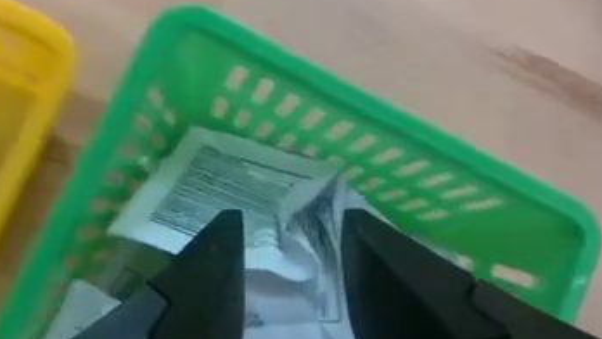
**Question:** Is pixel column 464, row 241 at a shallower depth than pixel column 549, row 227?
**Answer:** no

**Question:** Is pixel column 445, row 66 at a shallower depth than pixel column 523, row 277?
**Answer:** no

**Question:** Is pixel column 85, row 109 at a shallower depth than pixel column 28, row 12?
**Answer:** no

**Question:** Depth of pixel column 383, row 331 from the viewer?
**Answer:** Roughly 8.7 centimeters.

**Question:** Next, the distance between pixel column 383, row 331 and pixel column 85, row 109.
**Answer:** Close to 12.0 centimeters.

